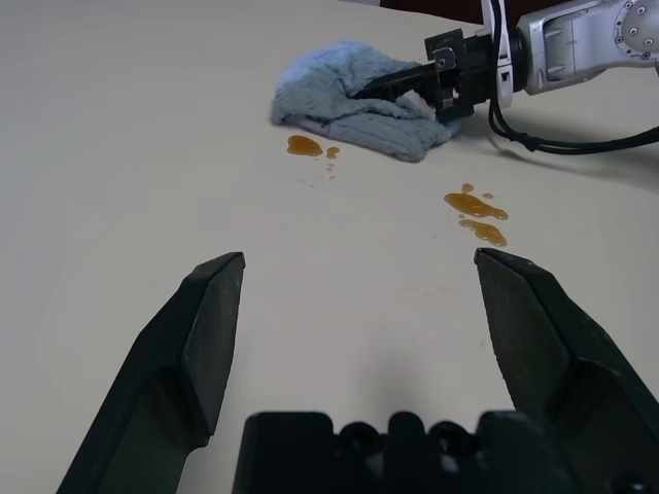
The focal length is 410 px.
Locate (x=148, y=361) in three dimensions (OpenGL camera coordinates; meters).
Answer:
(-0.034, -0.021, -0.076)

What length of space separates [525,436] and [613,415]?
0.03 metres

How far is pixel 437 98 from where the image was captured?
1.149 feet

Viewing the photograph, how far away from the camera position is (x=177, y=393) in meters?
0.08

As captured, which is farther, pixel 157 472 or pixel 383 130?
pixel 383 130

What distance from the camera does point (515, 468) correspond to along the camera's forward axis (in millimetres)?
53

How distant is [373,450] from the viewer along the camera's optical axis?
5.9cm

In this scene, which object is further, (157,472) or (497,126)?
(497,126)

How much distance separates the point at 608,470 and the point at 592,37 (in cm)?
34.4

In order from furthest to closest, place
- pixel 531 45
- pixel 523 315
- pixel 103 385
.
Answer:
pixel 531 45
pixel 103 385
pixel 523 315

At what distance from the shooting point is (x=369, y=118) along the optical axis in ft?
1.17

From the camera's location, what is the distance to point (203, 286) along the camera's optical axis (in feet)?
0.31

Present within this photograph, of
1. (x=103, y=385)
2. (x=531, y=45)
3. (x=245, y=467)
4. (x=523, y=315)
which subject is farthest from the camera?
(x=531, y=45)

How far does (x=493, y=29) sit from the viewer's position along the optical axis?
32.1 centimetres

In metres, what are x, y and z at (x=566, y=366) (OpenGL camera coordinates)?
(0.044, -0.022, -0.076)

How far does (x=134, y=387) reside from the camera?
2.80 inches

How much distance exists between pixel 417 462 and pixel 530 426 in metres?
0.02

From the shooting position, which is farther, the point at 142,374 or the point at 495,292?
the point at 495,292

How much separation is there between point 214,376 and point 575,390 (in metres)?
0.07

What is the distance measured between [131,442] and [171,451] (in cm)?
1.6

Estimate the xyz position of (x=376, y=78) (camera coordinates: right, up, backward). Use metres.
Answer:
(0.040, 0.152, -0.362)

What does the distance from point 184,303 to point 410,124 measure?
307 millimetres

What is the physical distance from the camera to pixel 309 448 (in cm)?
5.7
